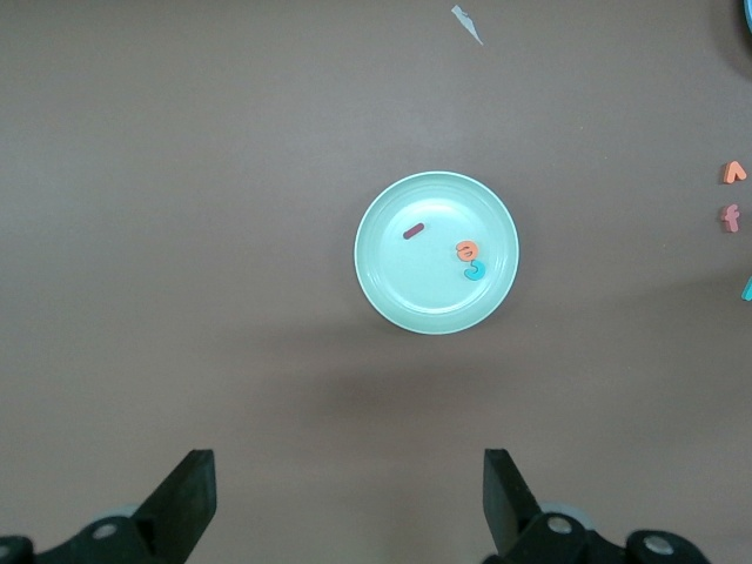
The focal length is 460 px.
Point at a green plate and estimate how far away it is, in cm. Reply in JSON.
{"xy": [410, 291], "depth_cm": 57.4}
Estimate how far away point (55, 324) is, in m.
0.604
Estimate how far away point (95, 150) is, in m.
0.569
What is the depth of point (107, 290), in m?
0.595
